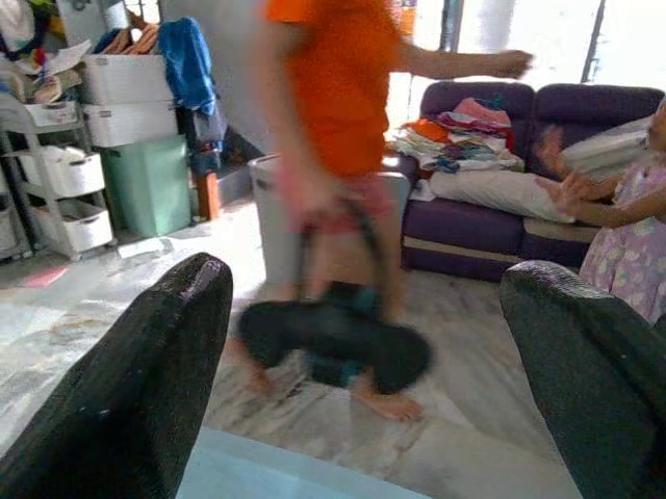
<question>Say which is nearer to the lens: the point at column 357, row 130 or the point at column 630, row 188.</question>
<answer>The point at column 357, row 130</answer>
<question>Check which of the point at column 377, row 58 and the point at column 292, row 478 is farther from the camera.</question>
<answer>The point at column 377, row 58</answer>
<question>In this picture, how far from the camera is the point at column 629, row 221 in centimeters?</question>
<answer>Around 108 centimetres</answer>
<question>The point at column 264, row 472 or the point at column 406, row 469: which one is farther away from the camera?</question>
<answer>The point at column 406, row 469</answer>
